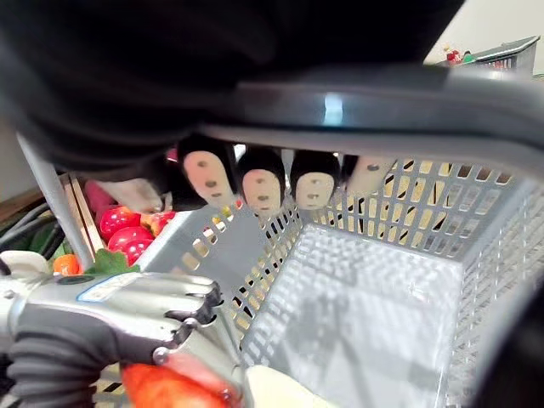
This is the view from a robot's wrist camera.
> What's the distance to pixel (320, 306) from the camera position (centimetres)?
Approximately 31.6 centimetres.
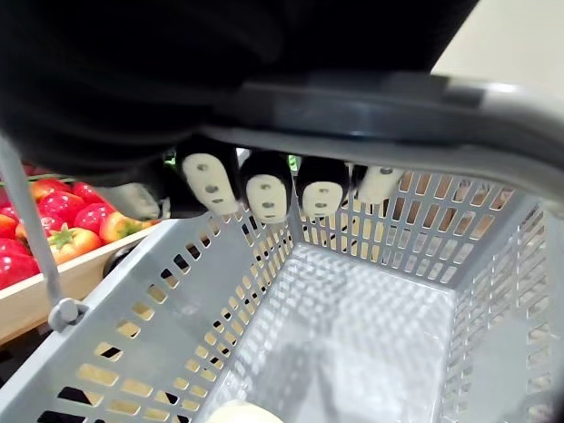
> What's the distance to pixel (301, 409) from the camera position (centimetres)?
Approximately 26.8 centimetres.
